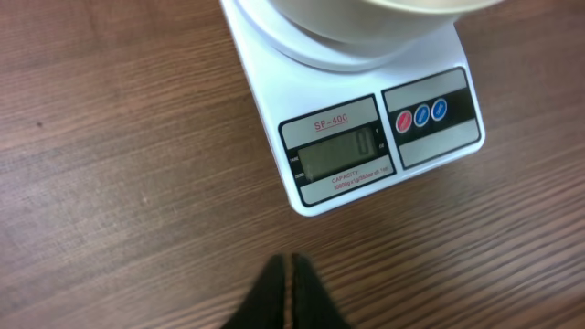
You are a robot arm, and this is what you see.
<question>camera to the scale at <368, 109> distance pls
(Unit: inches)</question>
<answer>7.6 in.</answer>
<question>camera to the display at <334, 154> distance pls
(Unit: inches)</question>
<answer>7.4 in.</answer>
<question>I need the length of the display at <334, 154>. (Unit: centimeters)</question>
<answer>5.1 cm.</answer>
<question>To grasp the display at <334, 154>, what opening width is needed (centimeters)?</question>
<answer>2.0 cm.</answer>
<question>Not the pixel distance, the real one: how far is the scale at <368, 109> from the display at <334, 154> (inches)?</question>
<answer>1.5 in.</answer>
